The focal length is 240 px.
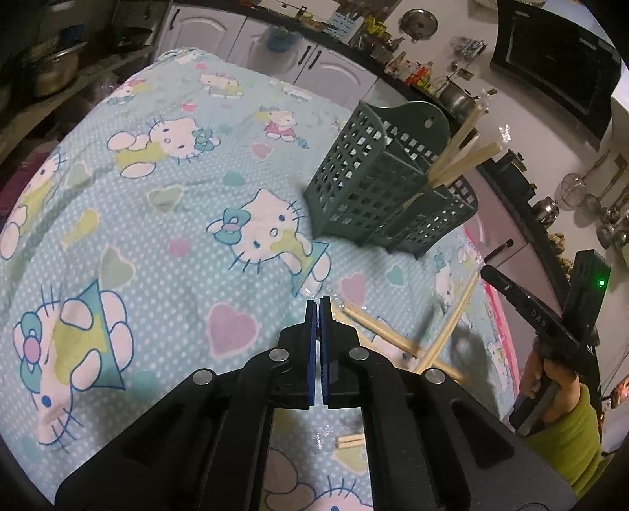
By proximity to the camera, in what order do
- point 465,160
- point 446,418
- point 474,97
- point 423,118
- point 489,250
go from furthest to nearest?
point 474,97, point 489,250, point 423,118, point 465,160, point 446,418

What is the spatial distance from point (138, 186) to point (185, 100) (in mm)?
198

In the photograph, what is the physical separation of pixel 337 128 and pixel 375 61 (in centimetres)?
149.6

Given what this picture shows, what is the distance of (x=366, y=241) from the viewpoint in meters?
0.259

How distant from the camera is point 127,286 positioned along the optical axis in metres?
0.119

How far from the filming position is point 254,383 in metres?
0.063

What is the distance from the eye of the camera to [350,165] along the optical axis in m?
0.198

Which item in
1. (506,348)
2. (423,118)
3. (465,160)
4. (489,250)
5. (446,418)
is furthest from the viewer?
(489,250)

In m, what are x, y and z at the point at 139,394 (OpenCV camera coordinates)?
(-0.096, 0.079, 0.089)

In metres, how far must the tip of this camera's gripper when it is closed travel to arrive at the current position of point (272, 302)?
0.049

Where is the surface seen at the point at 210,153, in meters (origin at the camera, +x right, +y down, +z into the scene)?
(-0.111, -0.103, 0.227)

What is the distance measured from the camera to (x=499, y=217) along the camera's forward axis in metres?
0.543

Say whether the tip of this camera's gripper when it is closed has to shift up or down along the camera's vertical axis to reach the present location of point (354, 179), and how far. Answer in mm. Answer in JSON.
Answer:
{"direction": "up", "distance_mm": 92}

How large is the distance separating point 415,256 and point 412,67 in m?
1.724

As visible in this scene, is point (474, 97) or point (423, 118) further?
point (474, 97)

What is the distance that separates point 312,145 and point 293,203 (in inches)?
5.98

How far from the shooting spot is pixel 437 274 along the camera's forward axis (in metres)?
0.316

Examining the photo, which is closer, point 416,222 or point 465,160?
point 465,160

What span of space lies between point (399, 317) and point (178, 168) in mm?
260

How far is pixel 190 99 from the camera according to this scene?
0.884 feet

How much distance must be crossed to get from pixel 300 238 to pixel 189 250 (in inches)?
3.96

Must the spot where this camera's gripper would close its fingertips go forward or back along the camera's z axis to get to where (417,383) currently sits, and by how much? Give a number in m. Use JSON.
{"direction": "back", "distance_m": 0.065}

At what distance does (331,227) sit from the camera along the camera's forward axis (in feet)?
0.773

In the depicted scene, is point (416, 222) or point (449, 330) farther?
point (416, 222)

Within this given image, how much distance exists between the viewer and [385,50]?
4.203ft

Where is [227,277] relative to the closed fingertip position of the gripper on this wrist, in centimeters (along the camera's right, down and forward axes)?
(-6.1, -1.6, 3.2)

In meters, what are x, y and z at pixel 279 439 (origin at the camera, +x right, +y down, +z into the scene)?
(-0.021, 0.116, 0.114)
